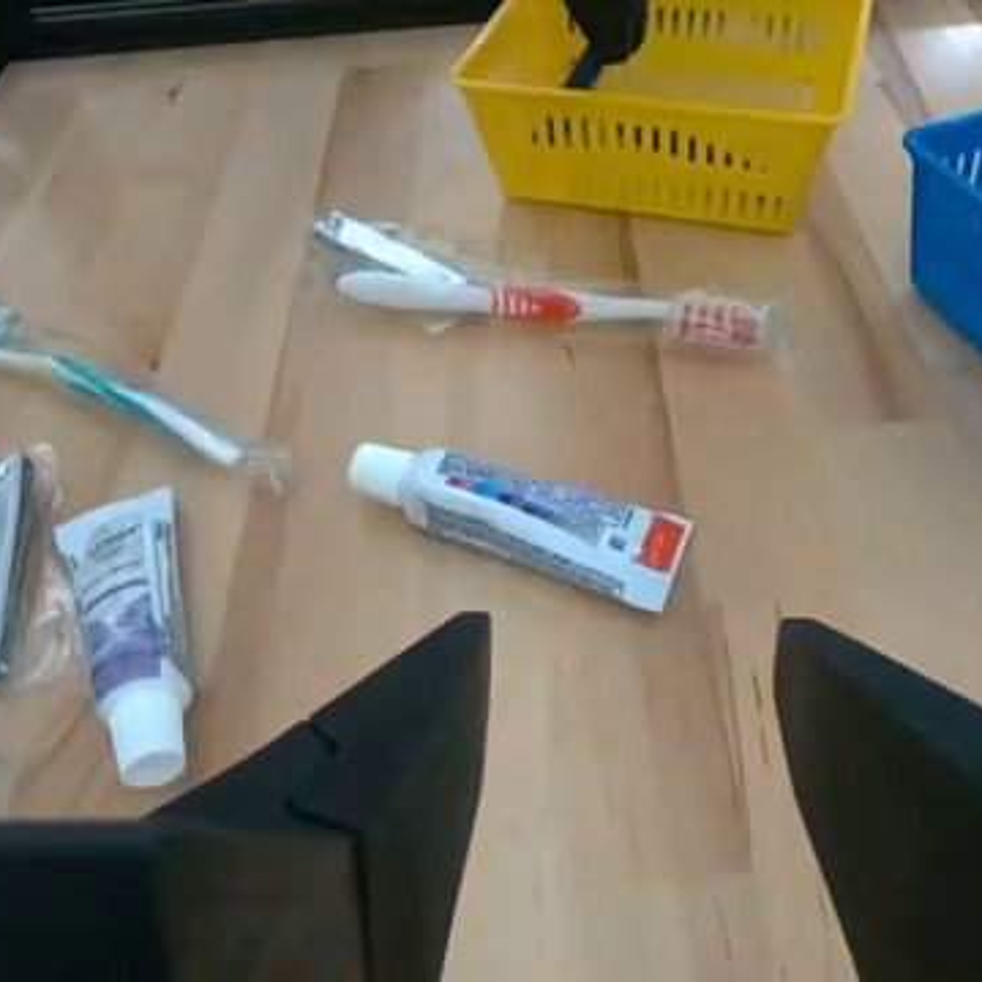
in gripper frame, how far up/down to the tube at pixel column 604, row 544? Down: 1.9 in
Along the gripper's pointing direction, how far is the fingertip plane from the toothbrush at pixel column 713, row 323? ~8.5 in
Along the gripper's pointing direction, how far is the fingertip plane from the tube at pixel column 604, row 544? ~5.5 in
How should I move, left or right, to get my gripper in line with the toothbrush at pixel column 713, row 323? Right
